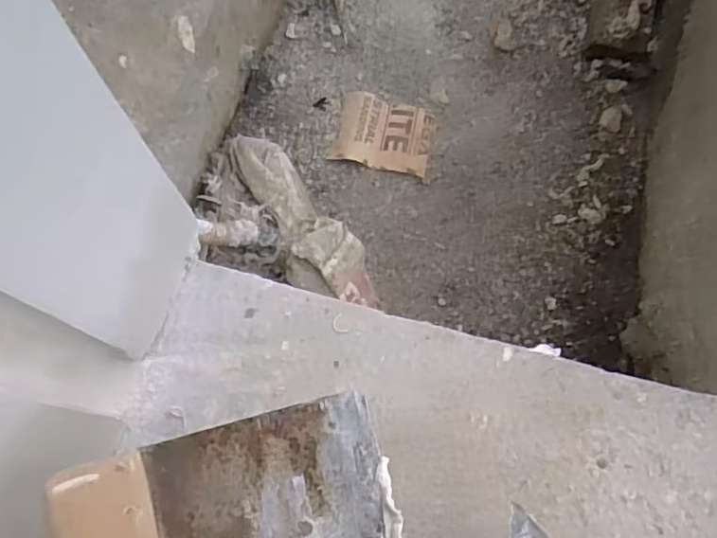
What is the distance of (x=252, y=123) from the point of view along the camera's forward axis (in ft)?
2.307

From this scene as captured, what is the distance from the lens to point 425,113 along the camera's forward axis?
732 mm

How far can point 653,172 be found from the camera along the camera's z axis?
682 mm

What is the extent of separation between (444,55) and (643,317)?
1.276 ft

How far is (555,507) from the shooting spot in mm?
369

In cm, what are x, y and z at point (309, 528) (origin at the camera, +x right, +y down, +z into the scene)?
(-1.8, 9.5, 23.3)

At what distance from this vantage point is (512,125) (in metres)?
0.746

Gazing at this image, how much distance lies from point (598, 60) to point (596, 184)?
0.180 m

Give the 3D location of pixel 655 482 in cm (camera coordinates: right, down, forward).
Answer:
(17.4, 12.5, 37.3)

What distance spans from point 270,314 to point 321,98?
0.397 metres

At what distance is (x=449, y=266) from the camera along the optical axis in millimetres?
665

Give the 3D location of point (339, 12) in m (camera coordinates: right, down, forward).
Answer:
(-0.023, -0.313, 0.776)

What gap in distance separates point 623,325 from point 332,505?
46.4 centimetres

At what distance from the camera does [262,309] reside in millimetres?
404

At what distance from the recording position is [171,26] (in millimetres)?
534

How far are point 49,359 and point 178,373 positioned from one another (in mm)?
92

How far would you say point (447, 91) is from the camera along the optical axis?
0.750 meters

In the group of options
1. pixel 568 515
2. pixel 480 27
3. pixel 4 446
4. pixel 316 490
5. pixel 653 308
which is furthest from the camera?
pixel 480 27

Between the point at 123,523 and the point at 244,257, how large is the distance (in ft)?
1.338

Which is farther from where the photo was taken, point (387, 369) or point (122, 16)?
point (122, 16)

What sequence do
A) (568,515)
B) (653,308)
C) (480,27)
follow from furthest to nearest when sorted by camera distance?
1. (480,27)
2. (653,308)
3. (568,515)

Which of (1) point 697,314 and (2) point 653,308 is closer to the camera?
(1) point 697,314

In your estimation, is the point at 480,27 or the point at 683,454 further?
the point at 480,27
